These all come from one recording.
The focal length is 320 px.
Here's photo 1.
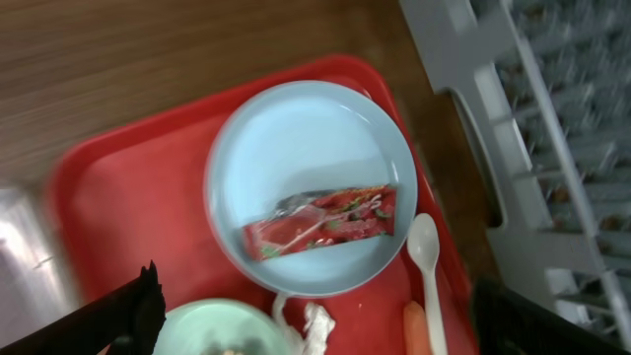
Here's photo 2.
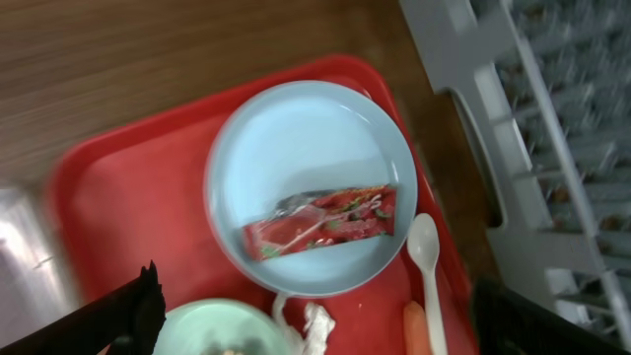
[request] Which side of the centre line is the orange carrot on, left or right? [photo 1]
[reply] Right
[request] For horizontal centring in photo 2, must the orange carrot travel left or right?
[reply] Left
